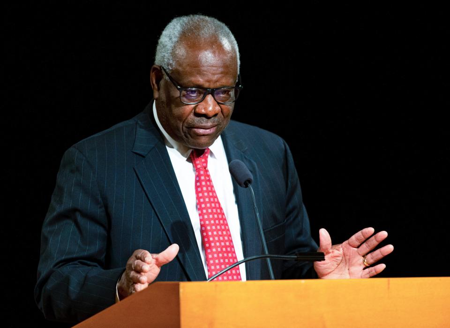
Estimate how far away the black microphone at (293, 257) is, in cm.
603.2
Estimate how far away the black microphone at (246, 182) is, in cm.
622.8
